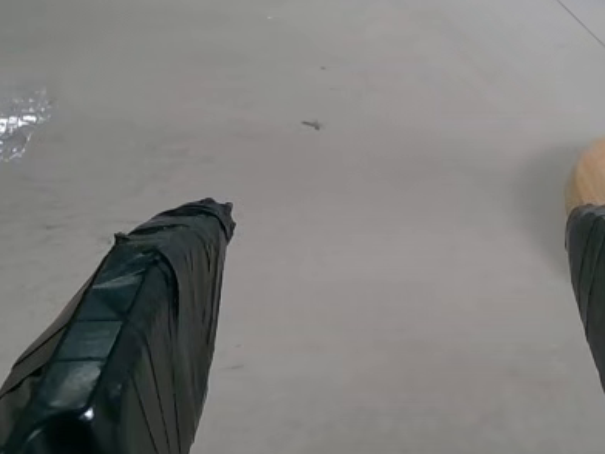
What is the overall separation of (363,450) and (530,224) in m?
0.120

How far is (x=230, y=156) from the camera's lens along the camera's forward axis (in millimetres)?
238

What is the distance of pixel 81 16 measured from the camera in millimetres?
305

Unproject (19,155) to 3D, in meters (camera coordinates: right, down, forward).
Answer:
(-0.103, -0.026, 0.225)

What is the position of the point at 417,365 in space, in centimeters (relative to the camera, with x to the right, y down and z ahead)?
(3.3, 3.9, 17.7)

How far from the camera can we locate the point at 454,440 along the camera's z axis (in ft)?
0.529

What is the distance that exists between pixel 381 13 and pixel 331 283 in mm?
223

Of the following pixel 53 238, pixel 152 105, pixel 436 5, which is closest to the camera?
pixel 53 238

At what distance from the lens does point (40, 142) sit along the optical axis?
0.758 feet

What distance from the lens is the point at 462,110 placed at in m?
0.289

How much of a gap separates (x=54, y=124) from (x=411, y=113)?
0.503ft

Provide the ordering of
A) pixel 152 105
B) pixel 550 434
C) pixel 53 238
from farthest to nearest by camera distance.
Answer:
1. pixel 152 105
2. pixel 53 238
3. pixel 550 434

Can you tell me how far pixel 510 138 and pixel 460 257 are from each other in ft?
0.296

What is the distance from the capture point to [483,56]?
1.107 ft

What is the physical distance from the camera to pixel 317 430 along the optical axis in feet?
0.516

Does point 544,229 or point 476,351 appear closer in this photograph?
point 476,351

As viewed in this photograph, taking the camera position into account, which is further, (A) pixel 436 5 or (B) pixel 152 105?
(A) pixel 436 5

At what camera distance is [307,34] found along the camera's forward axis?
323mm

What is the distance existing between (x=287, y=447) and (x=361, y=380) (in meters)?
0.029

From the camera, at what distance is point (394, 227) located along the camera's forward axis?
0.221m

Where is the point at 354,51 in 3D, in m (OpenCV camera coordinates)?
(0.027, -0.093, 0.317)

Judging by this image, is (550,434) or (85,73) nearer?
(550,434)

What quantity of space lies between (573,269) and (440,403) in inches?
3.27
